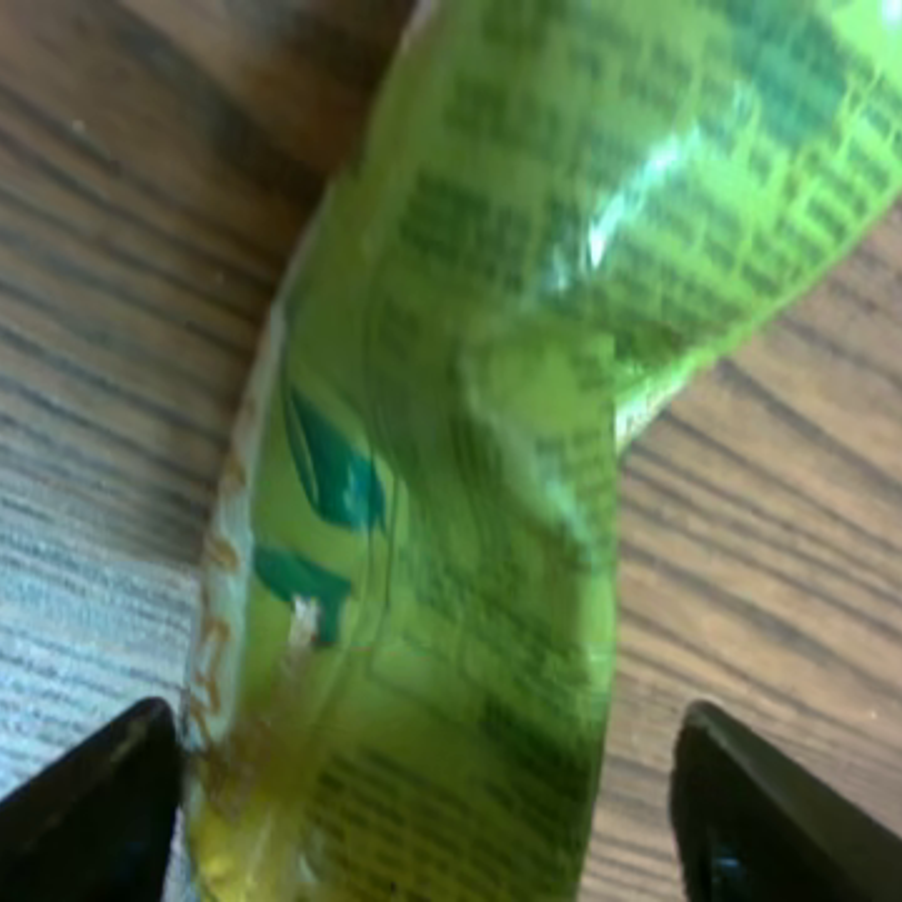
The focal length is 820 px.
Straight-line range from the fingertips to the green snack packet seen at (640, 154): 2.7 in.
